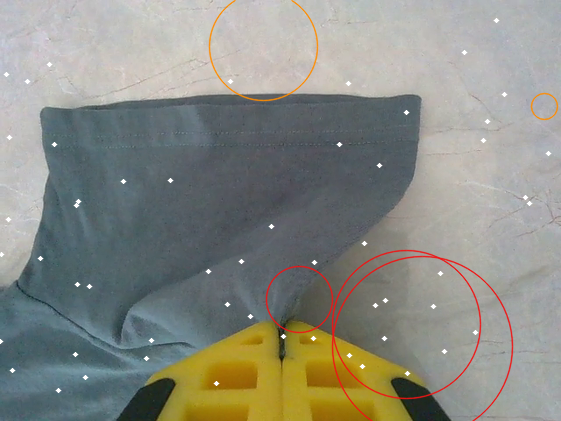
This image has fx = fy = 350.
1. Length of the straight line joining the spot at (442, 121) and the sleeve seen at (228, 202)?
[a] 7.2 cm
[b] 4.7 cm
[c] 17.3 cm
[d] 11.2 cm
d
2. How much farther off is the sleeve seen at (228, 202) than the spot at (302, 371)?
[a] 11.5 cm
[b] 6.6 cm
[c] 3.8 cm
a
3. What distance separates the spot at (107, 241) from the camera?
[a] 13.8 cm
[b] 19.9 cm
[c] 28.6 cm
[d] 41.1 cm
b
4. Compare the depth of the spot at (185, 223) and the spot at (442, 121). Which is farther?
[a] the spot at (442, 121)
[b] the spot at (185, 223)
b
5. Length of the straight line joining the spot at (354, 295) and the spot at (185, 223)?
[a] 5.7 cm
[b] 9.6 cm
b
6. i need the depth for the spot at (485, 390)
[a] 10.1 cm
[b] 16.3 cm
b
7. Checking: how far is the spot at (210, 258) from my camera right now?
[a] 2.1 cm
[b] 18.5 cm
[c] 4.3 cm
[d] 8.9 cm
b
